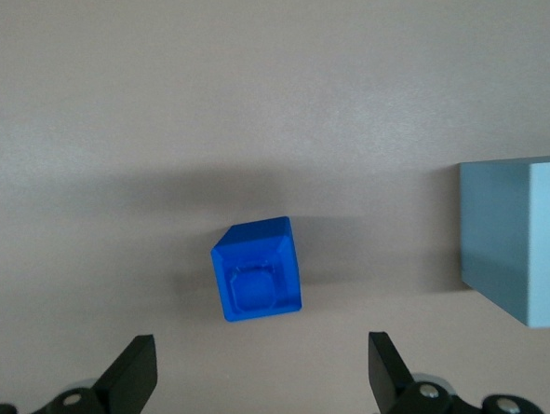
Seen from the camera, the point at 510,256 lies at a depth of eight inches.
The estimated distance from the point at 159,176 to the point at 510,256 is nine inches.
The depth of the point at 287,340 is eleven inches.
